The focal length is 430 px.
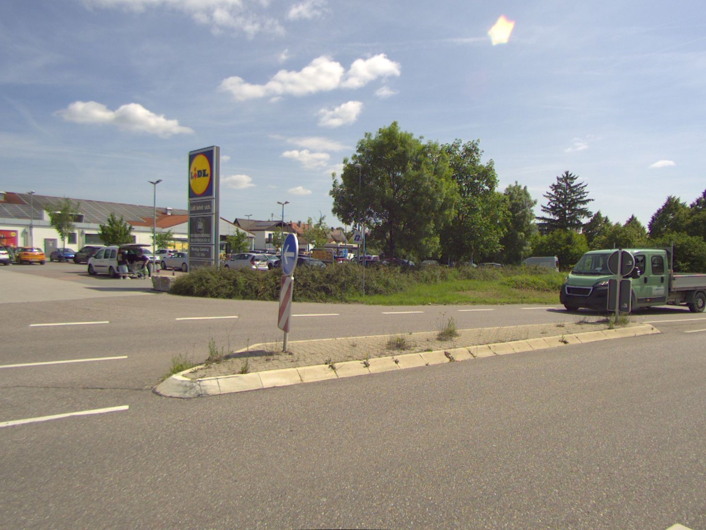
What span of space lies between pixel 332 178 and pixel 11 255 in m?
28.7

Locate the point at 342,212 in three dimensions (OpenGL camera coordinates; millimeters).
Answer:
(-589, 2688, -22970)

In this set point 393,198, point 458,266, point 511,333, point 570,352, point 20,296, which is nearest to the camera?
point 570,352

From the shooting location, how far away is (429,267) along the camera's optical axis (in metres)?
22.8

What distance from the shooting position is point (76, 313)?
1036 centimetres

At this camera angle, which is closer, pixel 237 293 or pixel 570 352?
pixel 570 352

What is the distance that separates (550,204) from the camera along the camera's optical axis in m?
78.3

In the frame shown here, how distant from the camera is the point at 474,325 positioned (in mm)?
9317

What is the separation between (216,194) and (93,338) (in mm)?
11966

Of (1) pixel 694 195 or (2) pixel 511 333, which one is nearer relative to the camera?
(2) pixel 511 333

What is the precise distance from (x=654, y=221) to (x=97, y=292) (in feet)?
188

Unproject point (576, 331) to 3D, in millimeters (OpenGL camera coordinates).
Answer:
(4475, -1287, -8780)

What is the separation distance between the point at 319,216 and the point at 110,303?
33342mm

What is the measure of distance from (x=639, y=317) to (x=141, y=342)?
13.0 m

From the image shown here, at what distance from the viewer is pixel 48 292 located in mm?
14864

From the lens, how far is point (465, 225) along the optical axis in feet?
95.1

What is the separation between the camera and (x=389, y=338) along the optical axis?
6.94 m

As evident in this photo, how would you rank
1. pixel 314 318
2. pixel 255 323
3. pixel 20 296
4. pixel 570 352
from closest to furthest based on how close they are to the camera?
pixel 570 352 → pixel 255 323 → pixel 314 318 → pixel 20 296

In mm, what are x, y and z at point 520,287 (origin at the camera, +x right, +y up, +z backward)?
(8656, -1136, -22684)

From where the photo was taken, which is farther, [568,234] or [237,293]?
[568,234]

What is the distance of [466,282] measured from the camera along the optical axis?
72.3 ft

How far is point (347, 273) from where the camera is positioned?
56.3 feet

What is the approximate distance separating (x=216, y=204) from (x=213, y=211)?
341 mm
